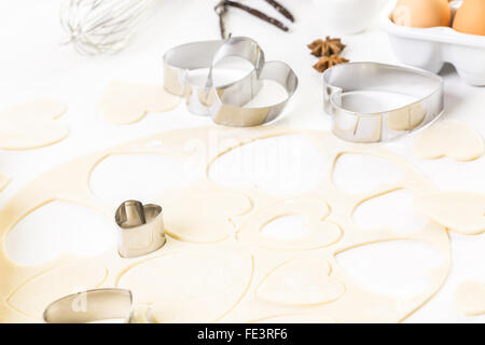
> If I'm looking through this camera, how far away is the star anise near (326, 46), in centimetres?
approximately 78.9 cm
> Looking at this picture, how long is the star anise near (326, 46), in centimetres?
approximately 2.8 cm
